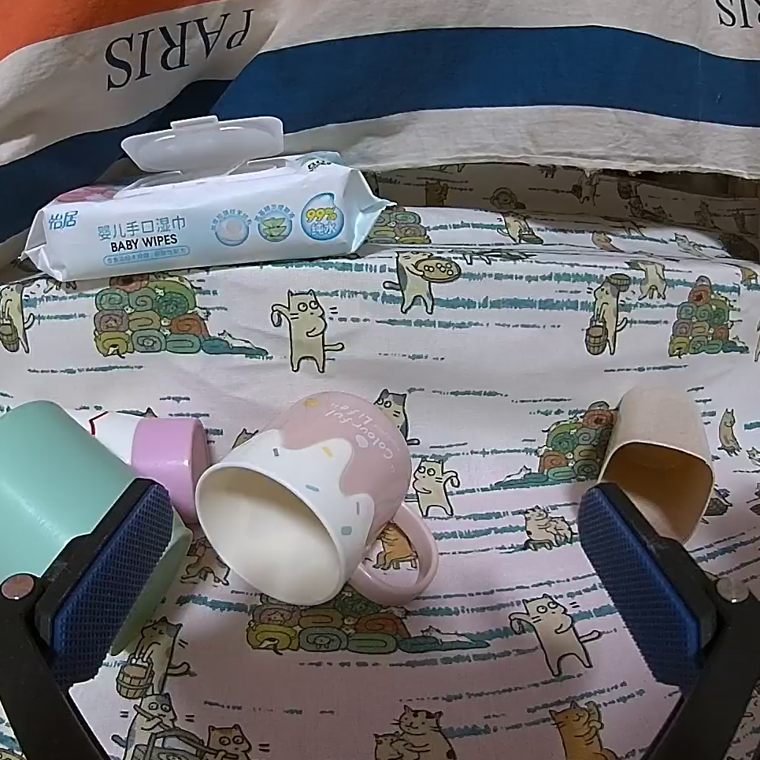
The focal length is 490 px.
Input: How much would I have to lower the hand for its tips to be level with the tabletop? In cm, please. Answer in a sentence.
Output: I'd estimate 11.6 cm.
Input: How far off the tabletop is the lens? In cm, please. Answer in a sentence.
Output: It's 18.8 cm up.
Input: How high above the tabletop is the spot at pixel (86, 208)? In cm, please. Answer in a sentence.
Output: Its height is 19.1 cm.
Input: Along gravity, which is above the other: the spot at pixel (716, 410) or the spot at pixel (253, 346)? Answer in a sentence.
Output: The spot at pixel (253, 346) is higher.
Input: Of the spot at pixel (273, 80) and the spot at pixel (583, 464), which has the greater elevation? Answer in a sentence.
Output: It's the spot at pixel (273, 80).
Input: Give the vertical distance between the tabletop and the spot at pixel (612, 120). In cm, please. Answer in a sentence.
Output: Its height is 25.6 cm.
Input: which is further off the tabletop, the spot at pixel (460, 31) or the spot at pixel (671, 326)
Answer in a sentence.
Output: The spot at pixel (460, 31) is higher.
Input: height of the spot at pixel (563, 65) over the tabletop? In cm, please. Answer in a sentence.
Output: It's 29.4 cm up.
